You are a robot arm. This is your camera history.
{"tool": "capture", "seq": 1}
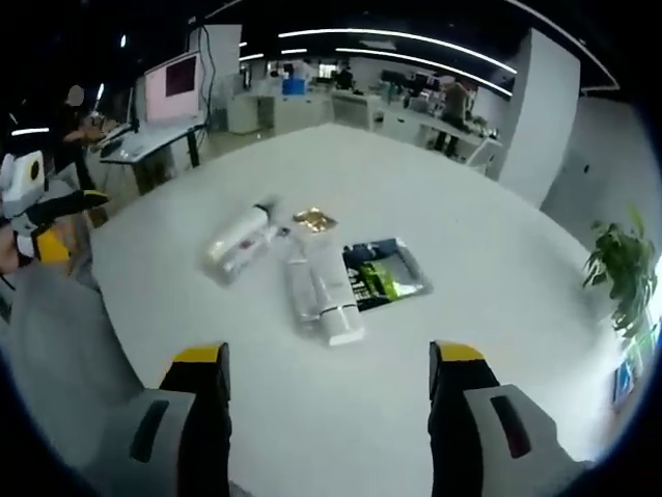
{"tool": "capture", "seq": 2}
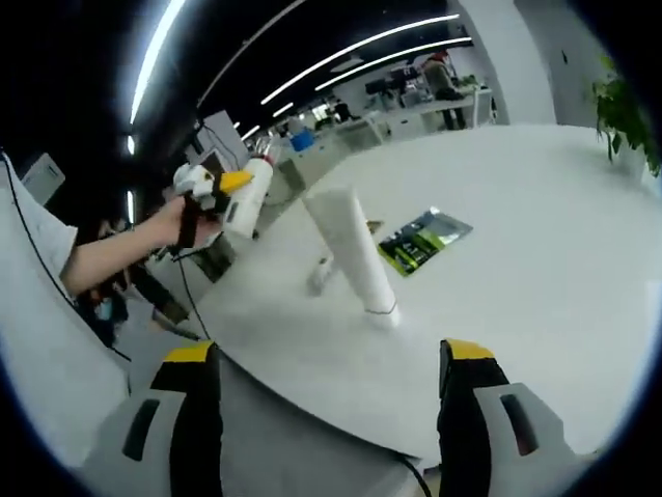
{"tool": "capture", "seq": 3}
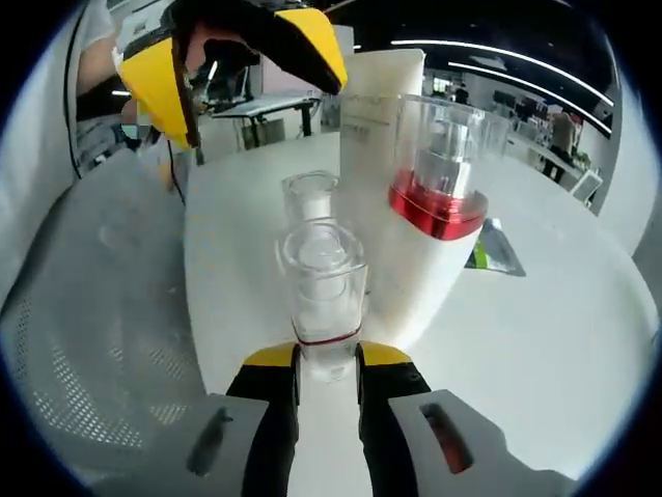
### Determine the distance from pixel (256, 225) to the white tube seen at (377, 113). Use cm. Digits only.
23.5

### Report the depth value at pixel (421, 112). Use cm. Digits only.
6.7

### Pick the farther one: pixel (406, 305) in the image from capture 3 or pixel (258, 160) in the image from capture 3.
pixel (258, 160) in the image from capture 3

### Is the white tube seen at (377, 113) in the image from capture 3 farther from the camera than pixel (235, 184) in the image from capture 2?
Nope.

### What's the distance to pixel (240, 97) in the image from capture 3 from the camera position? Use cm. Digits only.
115.8

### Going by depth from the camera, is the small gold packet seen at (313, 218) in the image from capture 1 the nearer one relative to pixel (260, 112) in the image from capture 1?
Yep.

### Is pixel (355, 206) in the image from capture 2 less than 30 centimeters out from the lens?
Yep.

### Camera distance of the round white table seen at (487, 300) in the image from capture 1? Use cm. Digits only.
29.5

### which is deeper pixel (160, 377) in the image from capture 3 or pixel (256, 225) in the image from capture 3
pixel (256, 225) in the image from capture 3

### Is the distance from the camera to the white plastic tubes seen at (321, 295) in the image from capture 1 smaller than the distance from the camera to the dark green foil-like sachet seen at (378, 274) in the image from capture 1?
Yep.

